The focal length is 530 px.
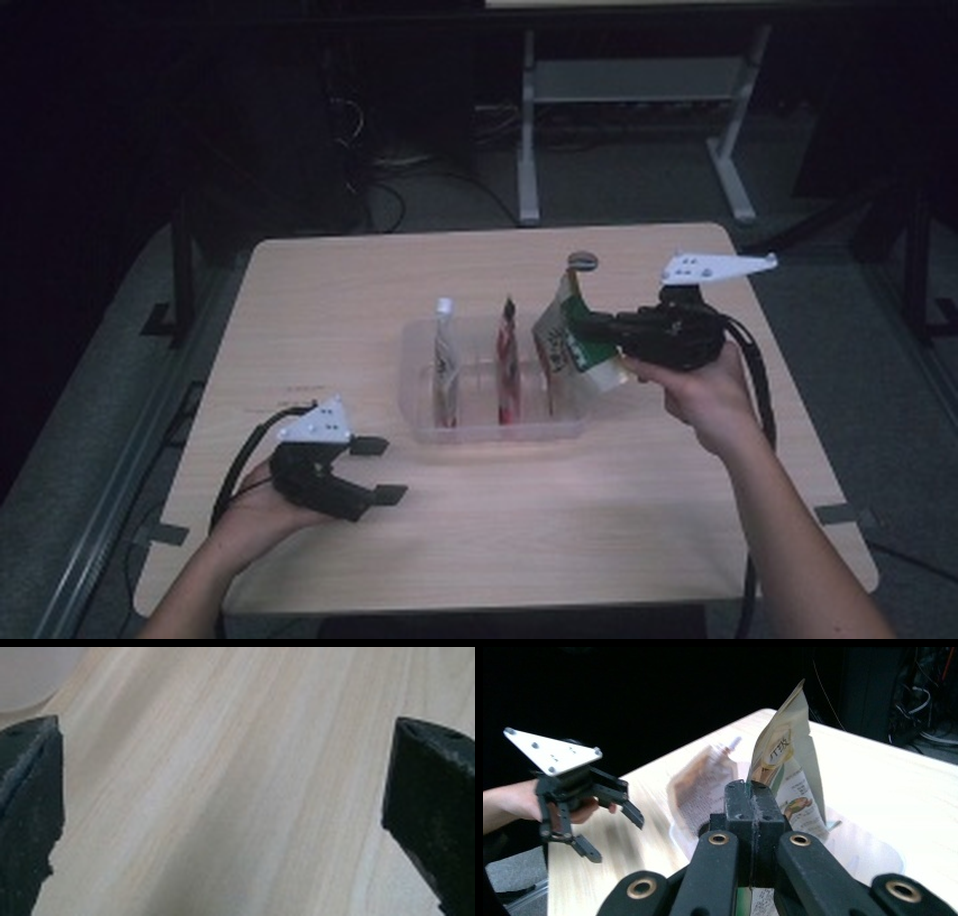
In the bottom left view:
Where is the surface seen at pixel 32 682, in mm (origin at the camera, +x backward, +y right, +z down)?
(-144, -59, -28)

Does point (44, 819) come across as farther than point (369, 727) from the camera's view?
No

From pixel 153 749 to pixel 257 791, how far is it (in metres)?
0.04

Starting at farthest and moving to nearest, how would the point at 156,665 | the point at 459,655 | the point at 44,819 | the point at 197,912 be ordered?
the point at 459,655 → the point at 156,665 → the point at 197,912 → the point at 44,819

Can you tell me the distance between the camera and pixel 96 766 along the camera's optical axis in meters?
0.16

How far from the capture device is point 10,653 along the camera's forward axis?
0.12 meters

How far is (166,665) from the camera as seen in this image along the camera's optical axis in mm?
185

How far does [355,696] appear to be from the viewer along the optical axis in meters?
0.20

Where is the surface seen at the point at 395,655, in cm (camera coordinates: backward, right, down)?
(-21.1, 6.2, -5.0)

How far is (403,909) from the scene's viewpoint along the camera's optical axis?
164 mm

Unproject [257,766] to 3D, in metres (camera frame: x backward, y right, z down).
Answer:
(-0.175, 0.006, -0.005)

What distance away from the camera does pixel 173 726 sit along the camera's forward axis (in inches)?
6.87

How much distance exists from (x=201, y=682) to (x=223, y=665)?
12mm

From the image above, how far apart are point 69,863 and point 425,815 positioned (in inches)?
4.01

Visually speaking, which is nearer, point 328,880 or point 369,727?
point 328,880

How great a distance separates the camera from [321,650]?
203mm

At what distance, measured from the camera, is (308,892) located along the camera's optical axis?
6.31 inches

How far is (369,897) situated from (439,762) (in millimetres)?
96

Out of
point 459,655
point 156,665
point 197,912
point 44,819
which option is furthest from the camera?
point 459,655

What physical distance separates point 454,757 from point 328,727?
116mm

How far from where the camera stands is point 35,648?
12.8 centimetres

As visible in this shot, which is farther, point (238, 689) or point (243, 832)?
point (238, 689)

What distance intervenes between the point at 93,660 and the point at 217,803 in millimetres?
67
